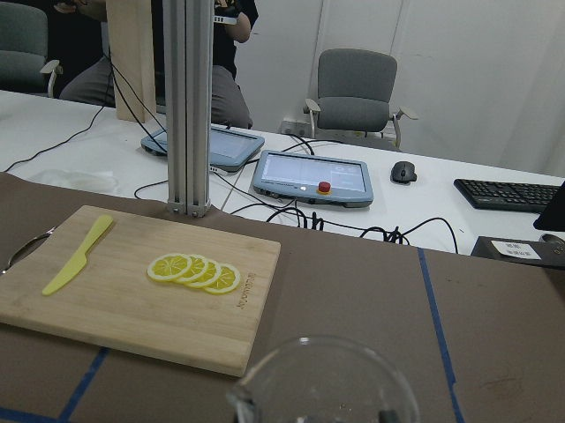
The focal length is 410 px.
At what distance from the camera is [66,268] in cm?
53.3

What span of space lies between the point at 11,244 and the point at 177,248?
0.239 meters

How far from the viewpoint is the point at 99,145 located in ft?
3.719

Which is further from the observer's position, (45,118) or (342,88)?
(342,88)

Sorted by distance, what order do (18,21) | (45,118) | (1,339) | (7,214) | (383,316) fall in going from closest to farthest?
1. (1,339)
2. (383,316)
3. (7,214)
4. (45,118)
5. (18,21)

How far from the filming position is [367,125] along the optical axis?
2.273 meters

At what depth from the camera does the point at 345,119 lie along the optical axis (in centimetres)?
223.4

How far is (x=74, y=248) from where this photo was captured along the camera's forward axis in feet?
1.874

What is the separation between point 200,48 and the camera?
554mm

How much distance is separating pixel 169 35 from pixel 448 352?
0.551 meters

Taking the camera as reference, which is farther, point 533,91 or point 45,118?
point 533,91

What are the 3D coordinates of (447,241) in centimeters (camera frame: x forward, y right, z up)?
(91.7, 36.7, -7.0)

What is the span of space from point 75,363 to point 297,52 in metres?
2.244

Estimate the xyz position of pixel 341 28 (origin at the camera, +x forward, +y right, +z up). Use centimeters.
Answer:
(229.0, 32.3, 102.1)

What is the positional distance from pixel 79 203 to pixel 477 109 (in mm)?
2375

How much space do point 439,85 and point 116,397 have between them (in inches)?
96.01

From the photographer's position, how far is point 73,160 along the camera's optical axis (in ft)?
3.421

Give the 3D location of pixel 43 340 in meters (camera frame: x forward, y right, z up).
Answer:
(0.459, -0.271, -0.148)

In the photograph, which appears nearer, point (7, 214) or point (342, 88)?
point (7, 214)

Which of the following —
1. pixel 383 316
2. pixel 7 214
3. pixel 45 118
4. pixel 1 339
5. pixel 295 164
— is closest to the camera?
pixel 1 339

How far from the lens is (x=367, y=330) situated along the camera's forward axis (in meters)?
0.527

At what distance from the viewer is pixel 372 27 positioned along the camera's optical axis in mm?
2271

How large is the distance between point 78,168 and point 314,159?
0.612 meters
